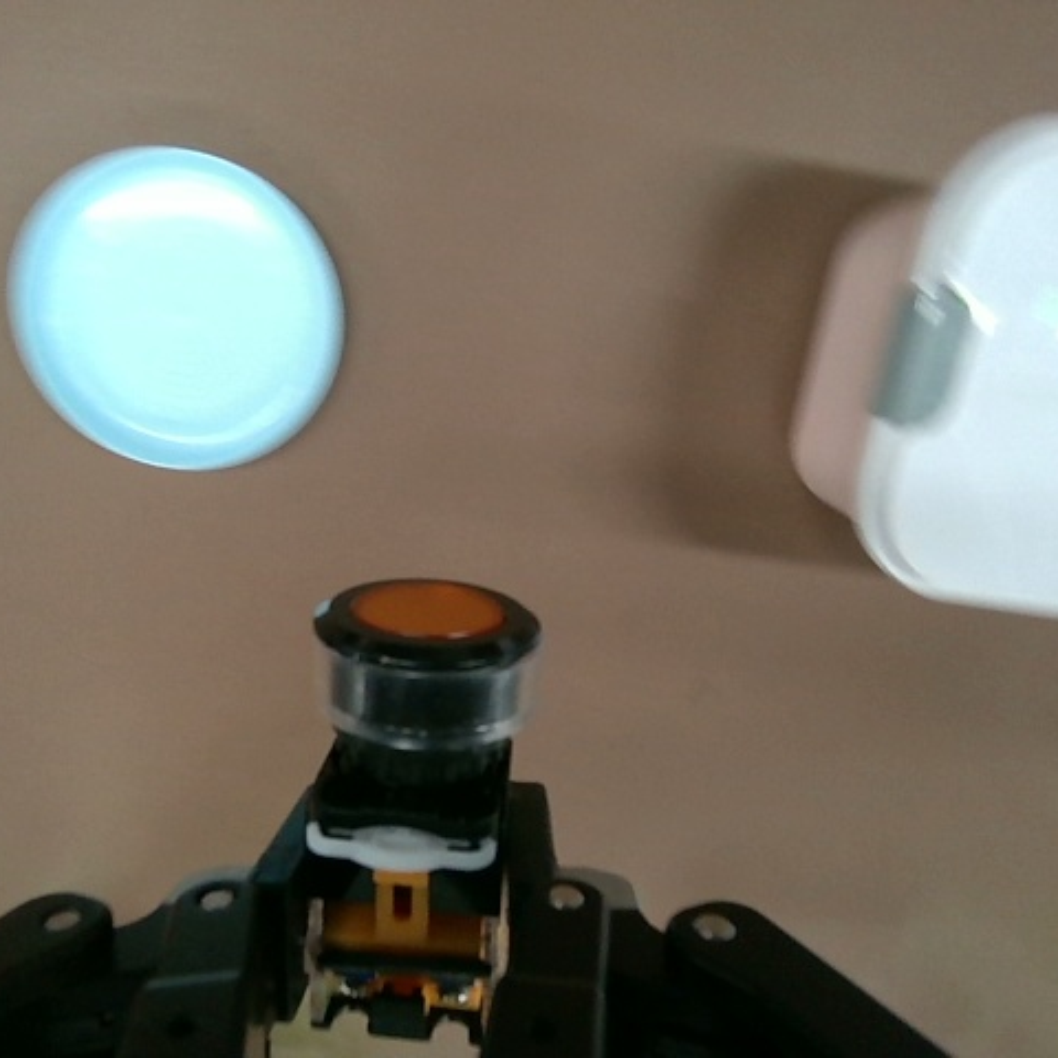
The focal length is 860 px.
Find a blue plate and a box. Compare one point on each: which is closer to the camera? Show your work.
Blue plate: pixel (177, 307), depth ≈ 51.9 cm
Box: pixel (1017, 373), depth ≈ 42.5 cm
Comparison: 42.5 < 51.9
Closer: box
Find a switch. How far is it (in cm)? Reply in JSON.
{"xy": [424, 662], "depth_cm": 11.7}
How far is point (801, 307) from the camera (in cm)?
55.9
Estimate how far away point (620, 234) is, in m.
0.54
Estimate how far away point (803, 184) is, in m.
0.54
